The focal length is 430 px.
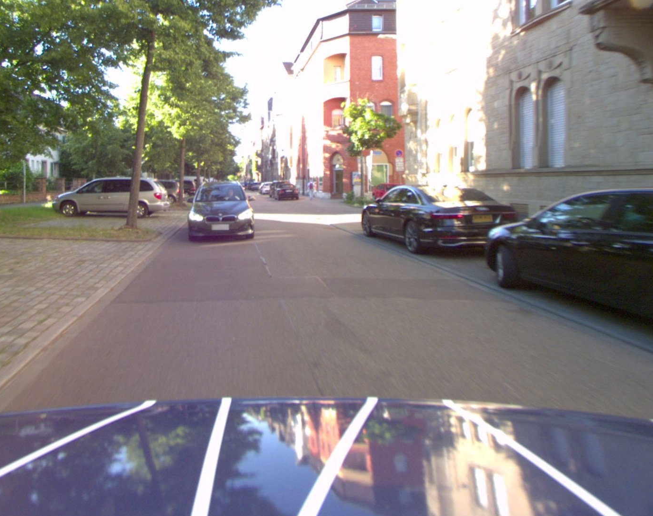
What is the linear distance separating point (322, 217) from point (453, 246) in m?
11.9

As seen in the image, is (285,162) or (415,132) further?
(285,162)

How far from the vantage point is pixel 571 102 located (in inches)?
407

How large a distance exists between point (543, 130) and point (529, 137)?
0.76 meters

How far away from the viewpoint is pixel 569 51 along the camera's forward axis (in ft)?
33.5

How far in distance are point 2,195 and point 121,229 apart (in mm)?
11851

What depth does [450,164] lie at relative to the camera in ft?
53.9

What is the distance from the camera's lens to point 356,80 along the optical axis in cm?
3343

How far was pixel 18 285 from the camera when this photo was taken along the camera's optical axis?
20.1 ft

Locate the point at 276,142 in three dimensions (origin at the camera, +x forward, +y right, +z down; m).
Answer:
(70.13, -8.52, -19.14)

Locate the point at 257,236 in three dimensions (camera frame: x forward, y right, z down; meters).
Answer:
(13.02, -2.15, -0.62)

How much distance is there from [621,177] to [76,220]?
54.6 feet

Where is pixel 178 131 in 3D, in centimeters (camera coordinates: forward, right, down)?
(1994, -738, -622)

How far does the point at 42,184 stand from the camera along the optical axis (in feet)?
80.2

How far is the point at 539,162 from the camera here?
11.5 meters

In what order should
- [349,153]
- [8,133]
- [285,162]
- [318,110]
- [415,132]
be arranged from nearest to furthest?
1. [8,133]
2. [415,132]
3. [349,153]
4. [318,110]
5. [285,162]

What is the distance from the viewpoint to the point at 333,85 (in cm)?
3422

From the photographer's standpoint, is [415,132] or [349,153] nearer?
[415,132]

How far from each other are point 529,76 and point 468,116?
12.2ft

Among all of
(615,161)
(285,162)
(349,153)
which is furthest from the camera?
(285,162)

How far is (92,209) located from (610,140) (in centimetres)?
1655

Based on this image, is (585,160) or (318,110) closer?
(585,160)

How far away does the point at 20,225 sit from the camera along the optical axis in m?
13.0
